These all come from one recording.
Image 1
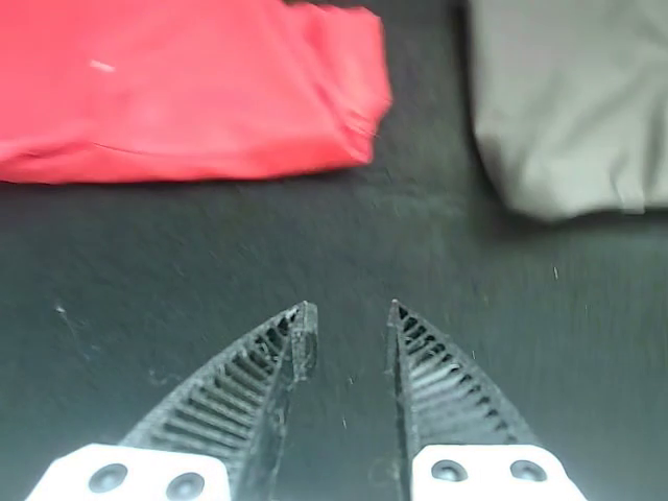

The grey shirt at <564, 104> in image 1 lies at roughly 12 inches from the camera.
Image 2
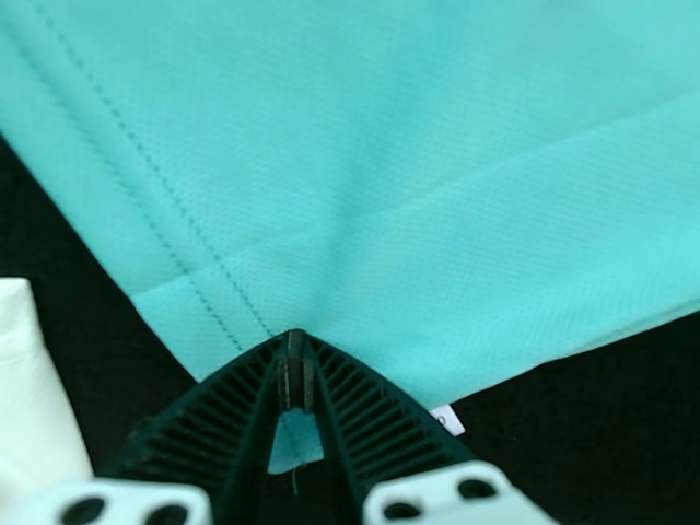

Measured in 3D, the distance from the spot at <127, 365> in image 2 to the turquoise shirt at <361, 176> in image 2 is 3 inches.
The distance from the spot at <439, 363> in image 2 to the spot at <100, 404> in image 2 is 4 inches.
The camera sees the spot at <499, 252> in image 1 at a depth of 12 inches.
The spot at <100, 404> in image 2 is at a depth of 6 inches.
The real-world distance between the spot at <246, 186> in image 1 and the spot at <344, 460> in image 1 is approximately 7 inches.
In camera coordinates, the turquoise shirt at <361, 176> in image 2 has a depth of 5 inches.
